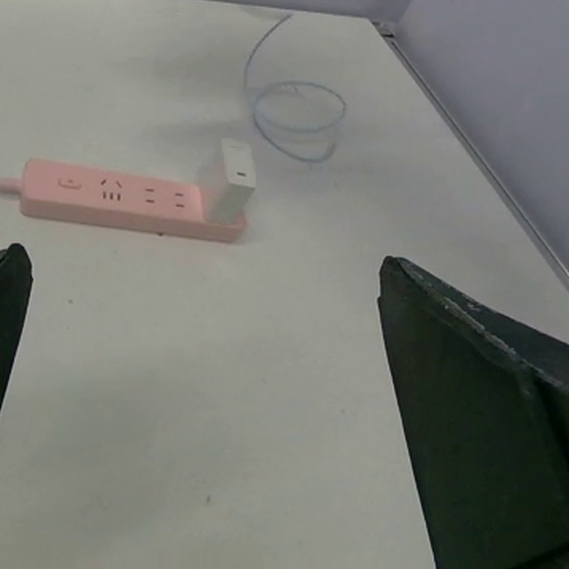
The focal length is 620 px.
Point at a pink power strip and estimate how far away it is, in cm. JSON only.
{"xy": [59, 189], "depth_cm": 52.3}
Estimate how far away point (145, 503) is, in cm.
42.1
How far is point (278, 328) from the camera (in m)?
0.556
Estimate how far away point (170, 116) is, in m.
0.677
